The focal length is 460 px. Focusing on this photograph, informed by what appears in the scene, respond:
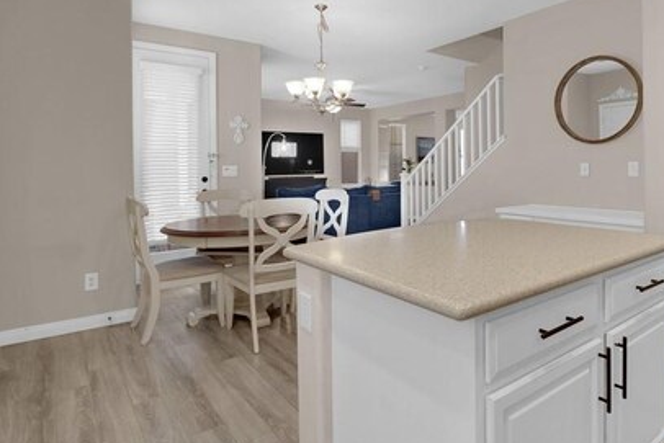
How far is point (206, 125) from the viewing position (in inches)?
204

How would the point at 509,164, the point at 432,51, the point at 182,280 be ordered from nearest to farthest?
1. the point at 182,280
2. the point at 509,164
3. the point at 432,51

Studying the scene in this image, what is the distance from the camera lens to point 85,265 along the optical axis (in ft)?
11.7

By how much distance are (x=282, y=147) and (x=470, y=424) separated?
348 inches

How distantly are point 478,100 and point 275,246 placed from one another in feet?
9.43

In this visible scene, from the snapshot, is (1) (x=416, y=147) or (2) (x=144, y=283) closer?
(2) (x=144, y=283)

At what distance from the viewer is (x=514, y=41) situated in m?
4.11

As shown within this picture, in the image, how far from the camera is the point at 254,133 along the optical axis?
5350 mm

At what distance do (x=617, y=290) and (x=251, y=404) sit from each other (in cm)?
179

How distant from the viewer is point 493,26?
4.38 meters

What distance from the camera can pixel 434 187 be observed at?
17.5 feet

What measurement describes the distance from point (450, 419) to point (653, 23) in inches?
108

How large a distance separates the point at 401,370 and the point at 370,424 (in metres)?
0.25

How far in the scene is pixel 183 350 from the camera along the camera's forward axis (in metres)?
3.16

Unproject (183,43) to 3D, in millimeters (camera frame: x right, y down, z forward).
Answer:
(-1538, -1903, 4912)

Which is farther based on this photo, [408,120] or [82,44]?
[408,120]

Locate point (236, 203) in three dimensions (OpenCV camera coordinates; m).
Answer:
(-1.03, -0.22, 5.28)

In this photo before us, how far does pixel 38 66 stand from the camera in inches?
129

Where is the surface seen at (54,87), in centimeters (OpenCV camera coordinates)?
(-188, -94, 334)

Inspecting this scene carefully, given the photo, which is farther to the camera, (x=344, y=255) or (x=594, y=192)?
(x=594, y=192)

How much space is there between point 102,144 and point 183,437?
2.25m

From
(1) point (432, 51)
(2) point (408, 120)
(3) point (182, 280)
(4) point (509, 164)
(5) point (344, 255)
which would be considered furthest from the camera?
(2) point (408, 120)

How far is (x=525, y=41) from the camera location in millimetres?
4000
